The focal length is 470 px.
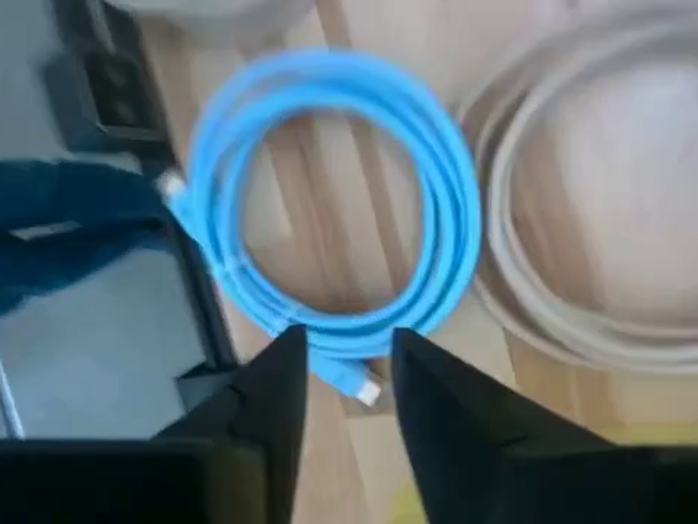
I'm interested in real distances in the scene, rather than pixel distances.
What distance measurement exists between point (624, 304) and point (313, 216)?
14.2cm

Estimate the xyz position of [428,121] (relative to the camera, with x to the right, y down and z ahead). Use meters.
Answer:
(0.032, -0.059, 0.200)

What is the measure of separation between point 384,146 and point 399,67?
35mm

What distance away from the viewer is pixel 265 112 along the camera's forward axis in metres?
0.21

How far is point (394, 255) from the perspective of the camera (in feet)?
0.75

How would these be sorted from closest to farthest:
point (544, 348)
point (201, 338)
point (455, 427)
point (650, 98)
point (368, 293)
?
point (455, 427)
point (650, 98)
point (544, 348)
point (368, 293)
point (201, 338)

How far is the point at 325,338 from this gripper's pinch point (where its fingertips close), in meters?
0.12

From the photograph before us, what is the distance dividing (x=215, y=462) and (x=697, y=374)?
0.23 metres

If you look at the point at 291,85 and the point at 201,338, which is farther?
the point at 201,338

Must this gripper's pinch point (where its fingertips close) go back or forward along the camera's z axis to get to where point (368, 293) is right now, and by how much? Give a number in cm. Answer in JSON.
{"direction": "forward", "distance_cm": 12.7}

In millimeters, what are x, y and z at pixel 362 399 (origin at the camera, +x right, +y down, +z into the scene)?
(7, 71, 244)

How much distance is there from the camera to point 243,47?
23.3cm

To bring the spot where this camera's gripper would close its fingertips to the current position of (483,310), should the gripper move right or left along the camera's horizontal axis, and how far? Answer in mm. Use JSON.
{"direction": "right", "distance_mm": 60}

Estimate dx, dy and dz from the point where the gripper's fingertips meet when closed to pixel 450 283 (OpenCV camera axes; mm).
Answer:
(43, -10, 100)

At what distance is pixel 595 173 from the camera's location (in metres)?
0.20

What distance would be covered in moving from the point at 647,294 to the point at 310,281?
0.486 feet

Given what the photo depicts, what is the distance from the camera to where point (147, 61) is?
9.54 inches

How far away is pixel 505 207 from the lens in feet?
0.68

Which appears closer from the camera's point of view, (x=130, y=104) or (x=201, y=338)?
(x=130, y=104)

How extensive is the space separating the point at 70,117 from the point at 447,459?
21.6 centimetres

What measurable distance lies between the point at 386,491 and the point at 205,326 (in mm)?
134

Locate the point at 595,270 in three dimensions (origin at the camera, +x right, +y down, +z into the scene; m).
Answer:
(0.103, 0.003, 0.207)

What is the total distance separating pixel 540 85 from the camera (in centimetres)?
19.9

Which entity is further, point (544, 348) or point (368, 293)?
point (368, 293)

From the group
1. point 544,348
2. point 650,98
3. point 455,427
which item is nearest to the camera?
point 455,427

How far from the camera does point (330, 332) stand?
0.762ft

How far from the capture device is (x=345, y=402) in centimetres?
25.0
